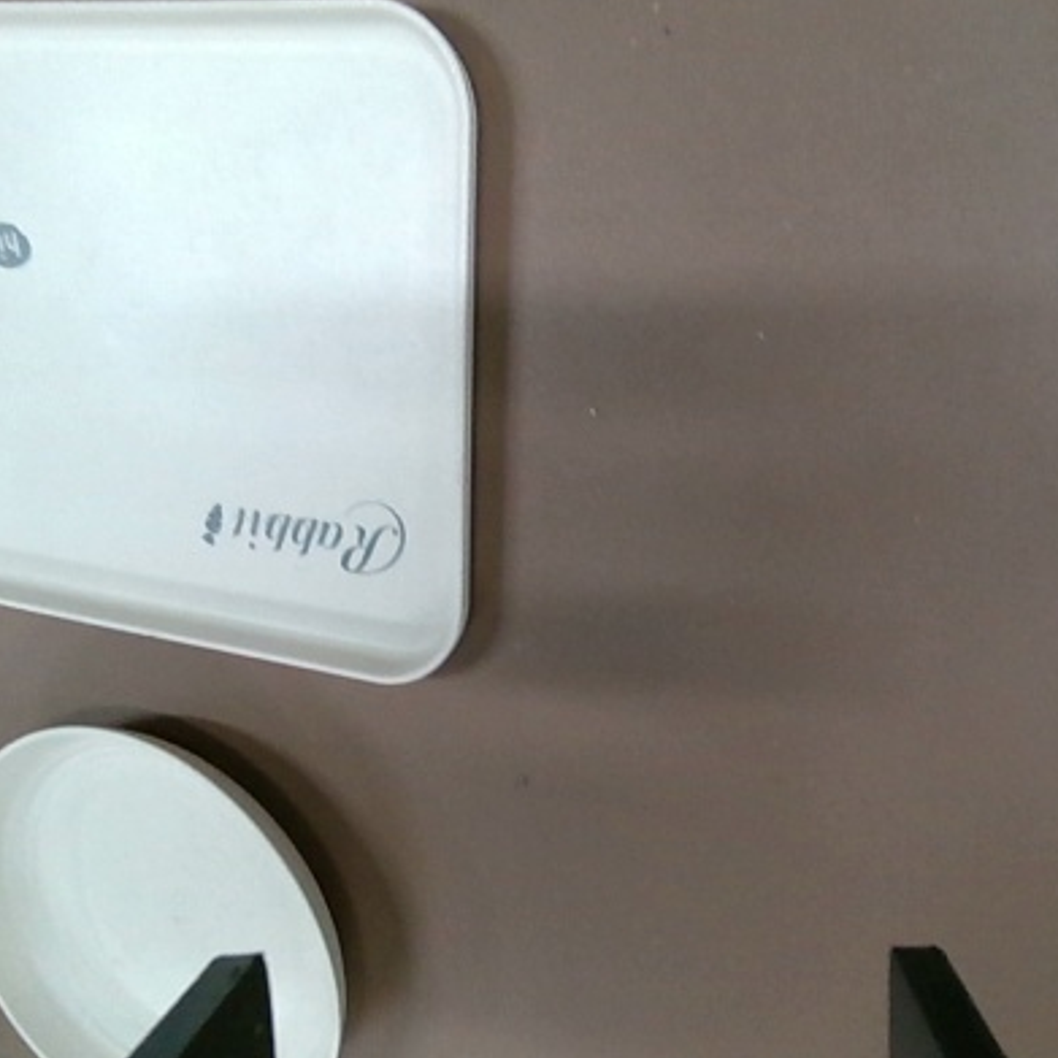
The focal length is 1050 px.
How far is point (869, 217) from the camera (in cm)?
29.0
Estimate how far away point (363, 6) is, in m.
0.321
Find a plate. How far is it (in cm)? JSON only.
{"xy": [133, 937], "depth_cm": 47.4}
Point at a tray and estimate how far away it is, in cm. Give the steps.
Location: (133, 312)
Endpoints: (127, 4), (127, 629)
Apparent size = 629 − 4 = 625 px
Actual size ≈ 22.4 cm
Distance from the camera = focal length × actual size / apparent size = 1050 × 22.4 / 625 = 37.6 cm
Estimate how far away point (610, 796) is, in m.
0.370
